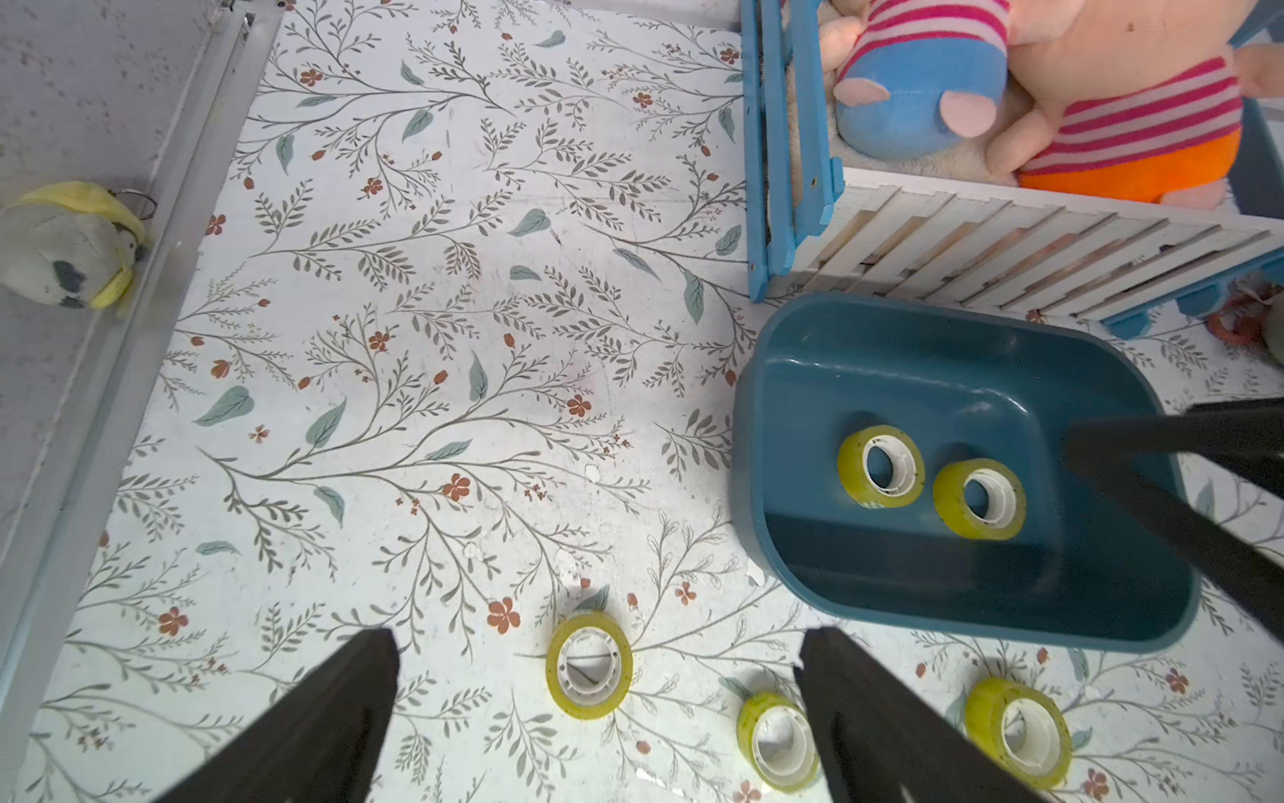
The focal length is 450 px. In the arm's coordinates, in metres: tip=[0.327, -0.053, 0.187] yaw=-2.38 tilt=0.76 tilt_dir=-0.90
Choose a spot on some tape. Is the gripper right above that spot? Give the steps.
Tape: pixel (1018, 731)
Going straight down, the gripper lands at: (586, 580)
Offset right in the picture ≈ 0.257 m
Offset up in the picture ≈ -0.082 m
Picture right, in the arm's axes = (cos(yaw), sin(yaw)) = (cos(-2.38), sin(-2.38)) = (-0.724, -0.690)
Picture up, in the arm's axes = (-sin(yaw), cos(yaw)) = (0.690, -0.724)
Move = offset right · picture right + offset up · picture up = 0.257 · (-0.724, -0.690) + (-0.082) · (0.690, -0.724) = (-0.243, -0.118) m
Target = tip + move = (0.327, -0.053) + (-0.243, -0.118) = (0.084, -0.171) m
Distance to move = √((-0.243)² + (-0.118)²) = 0.270 m
Lined up (within 0.02 m)? 0.270 ≥ 0.02, so no
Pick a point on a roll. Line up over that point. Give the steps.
Roll: pixel (880, 436)
Going straight down, the gripper lands at: (586, 580)
Offset right in the picture ≈ 0.188 m
Offset up in the picture ≈ 0.080 m
Picture right, in the arm's axes = (cos(yaw), sin(yaw)) = (cos(-2.38), sin(-2.38)) = (-0.724, -0.690)
Picture up, in the arm's axes = (-sin(yaw), cos(yaw)) = (0.690, -0.724)
Move = offset right · picture right + offset up · picture up = 0.188 · (-0.724, -0.690) + 0.080 · (0.690, -0.724) = (-0.081, -0.188) m
Target = tip + move = (0.327, -0.053) + (-0.081, -0.188) = (0.246, -0.241) m
Distance to move = √((-0.081)² + (-0.188)²) = 0.205 m
Lined up before the move (within 0.02 m)? 0.205 ≥ 0.02, so no
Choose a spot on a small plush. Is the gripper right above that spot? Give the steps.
Small plush: pixel (91, 224)
Going straight down, the gripper lands at: (586, 580)
Offset right in the picture ≈ -0.316 m
Offset up in the picture ≈ 0.205 m
Picture right, in the arm's axes = (cos(yaw), sin(yaw)) = (cos(-2.38), sin(-2.38)) = (-0.724, -0.690)
Picture up, in the arm's axes = (-sin(yaw), cos(yaw)) = (0.690, -0.724)
Move = offset right · picture right + offset up · picture up = -0.316 · (-0.724, -0.690) + 0.205 · (0.690, -0.724) = (0.370, 0.070) m
Target = tip + move = (0.327, -0.053) + (0.370, 0.070) = (0.697, 0.017) m
Distance to move = √(0.370² + 0.070²) = 0.377 m
Lined up (within 0.02 m)? 0.377 ≥ 0.02, so no
